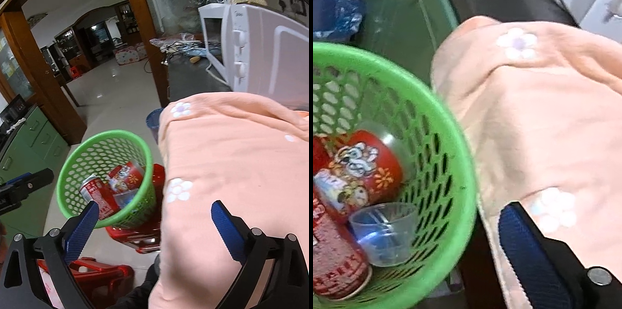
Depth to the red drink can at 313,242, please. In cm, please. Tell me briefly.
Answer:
Estimated at 24.1 centimeters.
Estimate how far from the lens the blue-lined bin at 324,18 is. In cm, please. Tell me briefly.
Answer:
104.5 centimeters from the camera.
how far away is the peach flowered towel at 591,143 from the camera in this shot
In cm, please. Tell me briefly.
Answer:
34.4 centimeters.
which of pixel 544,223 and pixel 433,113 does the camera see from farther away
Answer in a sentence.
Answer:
It's pixel 433,113.
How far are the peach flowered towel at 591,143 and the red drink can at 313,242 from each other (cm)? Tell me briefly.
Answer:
Close to 28.3 centimeters.
